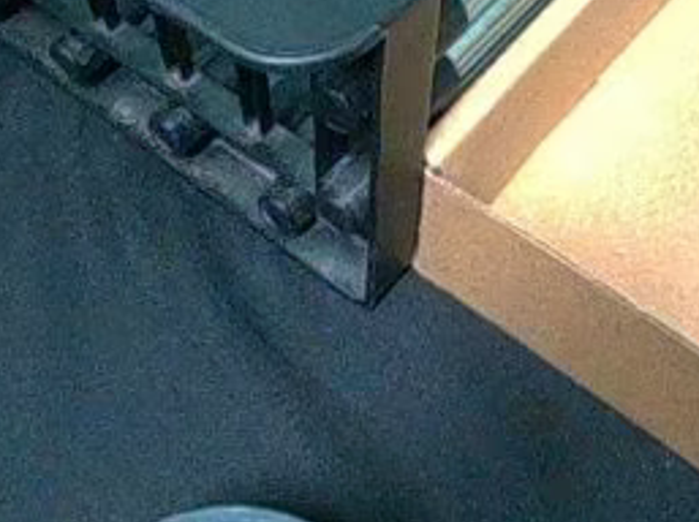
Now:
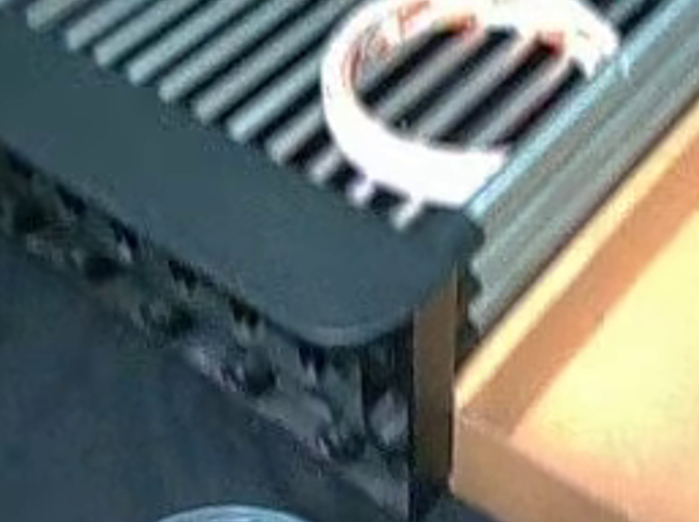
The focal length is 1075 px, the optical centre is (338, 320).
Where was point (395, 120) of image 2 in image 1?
out of view
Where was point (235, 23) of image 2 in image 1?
out of view
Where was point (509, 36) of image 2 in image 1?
out of view
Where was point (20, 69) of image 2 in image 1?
out of view
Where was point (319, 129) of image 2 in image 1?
out of view
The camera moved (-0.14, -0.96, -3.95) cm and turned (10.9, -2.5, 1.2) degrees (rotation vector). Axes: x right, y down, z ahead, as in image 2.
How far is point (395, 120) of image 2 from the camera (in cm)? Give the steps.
Match in image 1: out of view, so can't triangulate
Estimated depth ≈ 33.6 cm
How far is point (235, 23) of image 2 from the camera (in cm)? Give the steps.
Match in image 1: out of view, so can't triangulate
Estimated depth ≈ 37.4 cm
